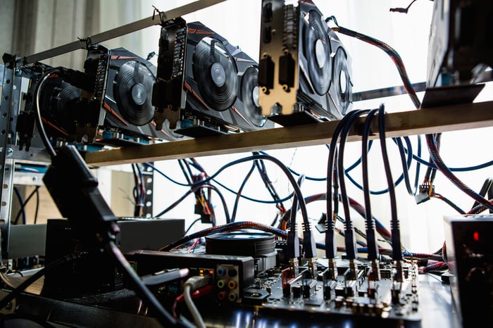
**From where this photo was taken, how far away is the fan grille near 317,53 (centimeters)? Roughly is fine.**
Its depth is about 53 cm.

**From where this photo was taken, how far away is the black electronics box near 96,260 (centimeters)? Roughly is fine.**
Its depth is about 53 cm.

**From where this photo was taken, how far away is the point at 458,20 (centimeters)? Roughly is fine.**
Its depth is about 35 cm.

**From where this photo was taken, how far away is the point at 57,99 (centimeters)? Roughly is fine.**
Its depth is about 71 cm.

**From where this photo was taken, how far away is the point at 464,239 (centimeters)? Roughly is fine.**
Its depth is about 38 cm.

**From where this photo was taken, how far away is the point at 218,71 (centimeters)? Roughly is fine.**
Its depth is about 63 cm.

